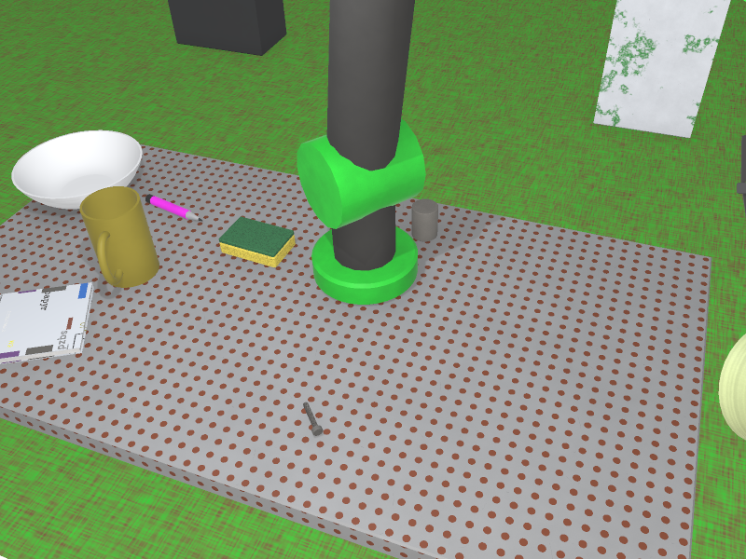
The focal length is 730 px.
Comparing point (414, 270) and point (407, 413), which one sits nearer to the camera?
point (407, 413)

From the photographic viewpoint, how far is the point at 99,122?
261.4cm

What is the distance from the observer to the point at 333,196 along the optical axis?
2.644 ft

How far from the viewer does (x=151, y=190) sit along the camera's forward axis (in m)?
1.113

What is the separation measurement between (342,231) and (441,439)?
27.6 cm

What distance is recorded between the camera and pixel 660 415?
767 mm

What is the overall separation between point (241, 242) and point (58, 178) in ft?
1.210

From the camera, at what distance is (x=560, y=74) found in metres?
2.779

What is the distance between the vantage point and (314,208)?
868mm

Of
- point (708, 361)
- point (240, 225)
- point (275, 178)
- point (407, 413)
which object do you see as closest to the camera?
point (407, 413)

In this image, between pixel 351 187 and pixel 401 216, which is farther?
pixel 401 216

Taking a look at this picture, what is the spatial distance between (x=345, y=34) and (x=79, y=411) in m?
0.492

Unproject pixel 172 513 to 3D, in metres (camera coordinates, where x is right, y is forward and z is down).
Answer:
(-0.394, 1.428, 0.462)

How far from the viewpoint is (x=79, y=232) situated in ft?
3.410

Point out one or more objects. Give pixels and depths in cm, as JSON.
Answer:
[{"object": "bowl", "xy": [76, 167], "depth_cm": 114.9}, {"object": "sponge", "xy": [257, 241], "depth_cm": 97.0}]

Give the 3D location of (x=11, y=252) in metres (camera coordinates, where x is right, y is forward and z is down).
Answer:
(-0.503, 1.009, -0.037)

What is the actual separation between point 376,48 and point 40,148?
2.229ft

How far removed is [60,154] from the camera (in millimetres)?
1142
